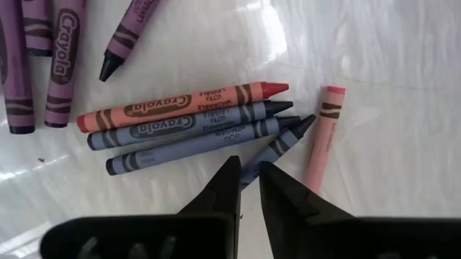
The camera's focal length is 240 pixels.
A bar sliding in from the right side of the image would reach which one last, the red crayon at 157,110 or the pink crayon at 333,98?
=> The red crayon
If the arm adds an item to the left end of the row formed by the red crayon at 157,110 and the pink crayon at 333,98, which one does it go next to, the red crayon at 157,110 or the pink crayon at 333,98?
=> The red crayon
